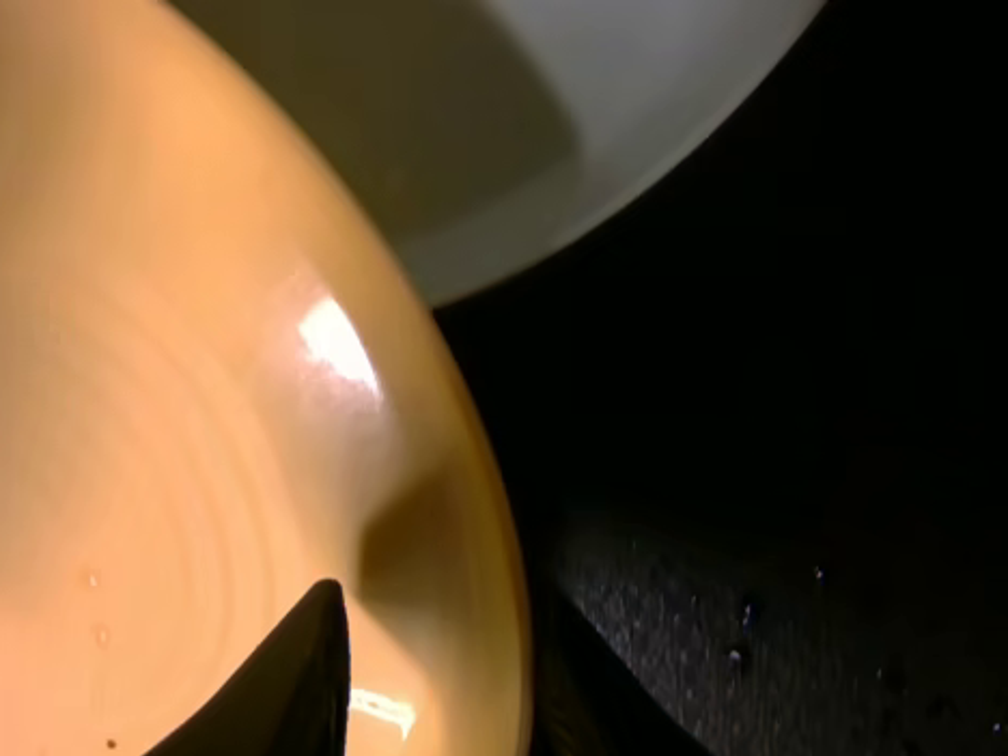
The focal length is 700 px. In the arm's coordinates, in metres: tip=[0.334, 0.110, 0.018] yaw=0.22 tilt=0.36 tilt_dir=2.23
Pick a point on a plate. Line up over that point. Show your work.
Plate: pixel (110, 418)
Spot straight below the gripper: (428, 632)
Offset right in the image ≈ -0.059 m
Offset up in the image ≈ 0.026 m
Image right, in the arm's axes = (cos(yaw), sin(yaw)) = (cos(0.22), sin(0.22)) = (0.976, 0.218)
Image up, in the arm's axes = (-sin(yaw), cos(yaw)) = (-0.218, 0.976)
Move = offset right · image right + offset up · image up = -0.059 · (0.976, 0.218) + 0.026 · (-0.218, 0.976) = (-0.063, 0.013) m
Target = tip + move = (0.334, 0.110) + (-0.063, 0.013) = (0.271, 0.123) m
Length of the move = √((-0.063)² + 0.013²) = 0.064 m
Already lined up (within 0.02 m)? 0.064 ≥ 0.02, so no
